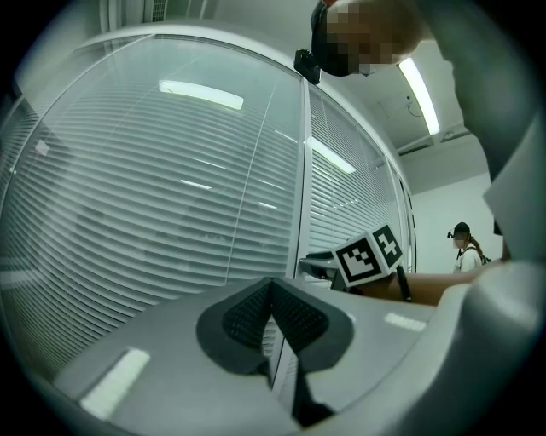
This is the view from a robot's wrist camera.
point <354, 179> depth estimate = 0.569 meters
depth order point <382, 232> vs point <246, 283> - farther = Point <382, 232>
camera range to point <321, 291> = 0.075 meters
